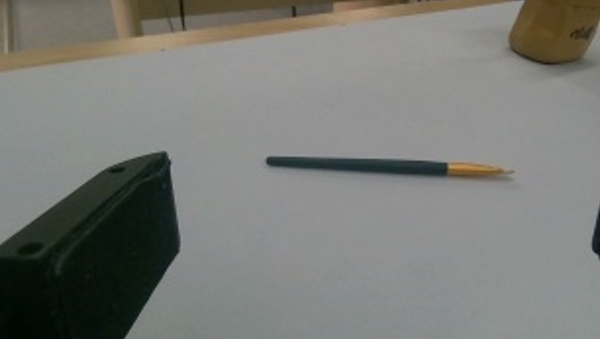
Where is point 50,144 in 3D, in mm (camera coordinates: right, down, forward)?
(-150, -16, 269)

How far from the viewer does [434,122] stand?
0.307 meters

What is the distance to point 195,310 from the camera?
180mm

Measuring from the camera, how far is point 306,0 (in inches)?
66.70

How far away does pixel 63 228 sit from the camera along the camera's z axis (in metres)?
0.066

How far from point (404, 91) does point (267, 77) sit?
115 mm

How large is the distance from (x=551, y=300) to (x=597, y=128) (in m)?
0.193

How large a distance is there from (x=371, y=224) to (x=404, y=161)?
0.054 meters

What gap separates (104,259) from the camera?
2.76 inches

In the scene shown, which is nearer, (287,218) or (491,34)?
(287,218)

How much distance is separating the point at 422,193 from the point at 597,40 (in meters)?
0.400

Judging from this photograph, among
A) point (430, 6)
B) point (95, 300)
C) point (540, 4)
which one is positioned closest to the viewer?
point (95, 300)

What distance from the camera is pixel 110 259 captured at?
72mm

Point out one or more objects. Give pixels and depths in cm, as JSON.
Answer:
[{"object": "tan pouch-shaped holder", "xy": [561, 18], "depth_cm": 38.1}]

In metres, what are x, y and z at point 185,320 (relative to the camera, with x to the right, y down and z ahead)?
(-0.045, 0.061, 0.176)

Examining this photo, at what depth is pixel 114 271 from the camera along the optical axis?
2.87 inches

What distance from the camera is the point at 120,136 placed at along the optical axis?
27.9cm
